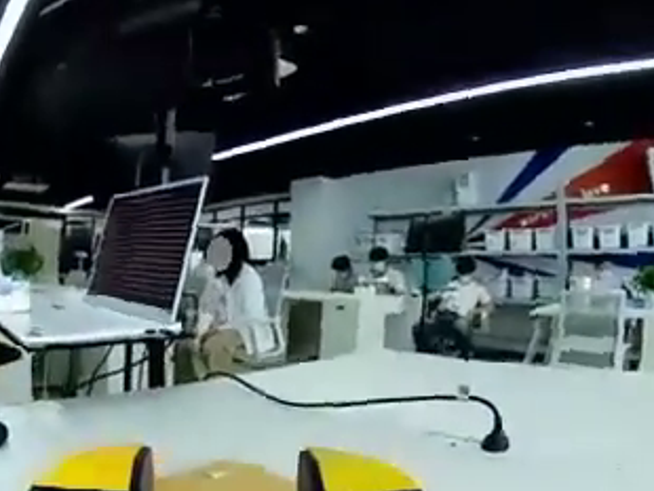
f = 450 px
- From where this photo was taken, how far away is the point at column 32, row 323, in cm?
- The point at column 32, row 323 sits about 59.1 centimeters away.
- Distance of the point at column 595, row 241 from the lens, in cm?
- Approximately 445.5 centimeters.
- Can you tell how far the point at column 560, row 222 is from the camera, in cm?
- I'd say 473.1 centimeters.
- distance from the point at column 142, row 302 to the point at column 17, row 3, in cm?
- About 252.5 centimeters.
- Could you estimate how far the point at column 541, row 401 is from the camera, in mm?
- About 714 millimeters.
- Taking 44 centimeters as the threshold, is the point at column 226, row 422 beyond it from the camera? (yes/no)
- yes
